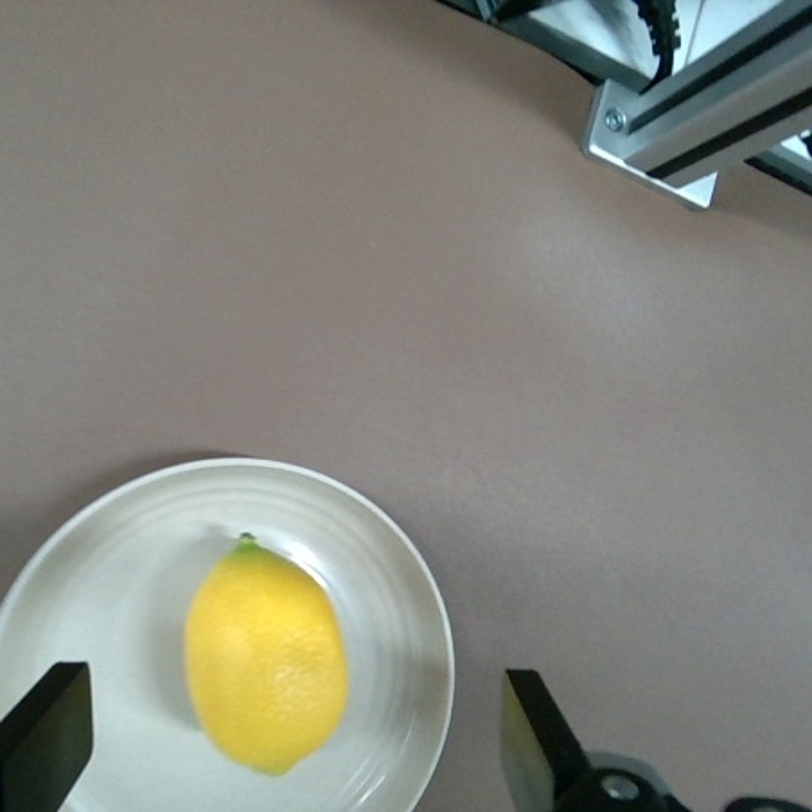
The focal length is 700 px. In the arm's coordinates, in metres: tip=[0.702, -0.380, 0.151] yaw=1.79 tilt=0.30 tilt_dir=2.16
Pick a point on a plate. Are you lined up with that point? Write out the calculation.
Plate: at (103, 597)
Going straight down, the gripper lands at: (241, 613)
Error right in the picture ~ -0.051 m
Error up in the picture ~ 0.001 m
Picture right, in the arm's axes = (cos(yaw), sin(yaw)) = (cos(1.79), sin(1.79)) = (-0.217, 0.976)
Picture up, in the arm's axes = (-sin(yaw), cos(yaw)) = (-0.976, -0.217)
Move = error right * picture right + error up * picture up = -0.051 * (-0.217, 0.976) + 0.001 * (-0.976, -0.217) = (0.010, -0.050) m
Target = tip + move = (0.702, -0.380) + (0.010, -0.050) = (0.712, -0.430) m
Length of the move = sqrt(0.010**2 + (-0.050)**2) = 0.051 m
Lined up (within 0.02 m)? 0.051 >= 0.02, so no
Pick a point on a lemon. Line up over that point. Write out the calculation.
Lemon: at (266, 665)
Going straight down, the gripper lands at: (241, 613)
Error right in the picture ~ 0.007 m
Error up in the picture ~ -0.017 m
Picture right, in the arm's axes = (cos(yaw), sin(yaw)) = (cos(1.79), sin(1.79)) = (-0.217, 0.976)
Picture up, in the arm's axes = (-sin(yaw), cos(yaw)) = (-0.976, -0.217)
Move = error right * picture right + error up * picture up = 0.007 * (-0.217, 0.976) + (-0.017) * (-0.976, -0.217) = (0.015, 0.011) m
Target = tip + move = (0.702, -0.380) + (0.015, 0.011) = (0.717, -0.369) m
Length of the move = sqrt(0.015**2 + 0.011**2) = 0.019 m
Lined up before the move (within 0.02 m)? 0.019 < 0.02, so yes
